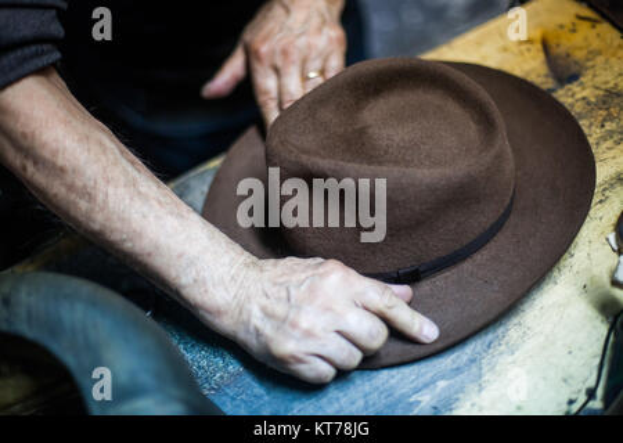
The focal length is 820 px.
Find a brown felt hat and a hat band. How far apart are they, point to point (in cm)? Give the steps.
Brown felt hat: at (439, 186), depth ≈ 60.6 cm
Hat band: at (445, 259), depth ≈ 64.1 cm
Gap in the image plane ≈ 5.7 cm
Depth gap = 64.1 - 60.6 = 3.5 cm
Straight-line distance = √(gap in the image plane² + depth gap²) = √(5.7² + 3.5²) = 6.7 cm
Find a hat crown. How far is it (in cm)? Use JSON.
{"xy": [404, 152], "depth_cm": 64.3}
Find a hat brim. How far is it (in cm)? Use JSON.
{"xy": [503, 256], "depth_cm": 64.9}
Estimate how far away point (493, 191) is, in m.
0.632
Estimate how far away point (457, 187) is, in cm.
60.9
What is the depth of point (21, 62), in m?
0.614
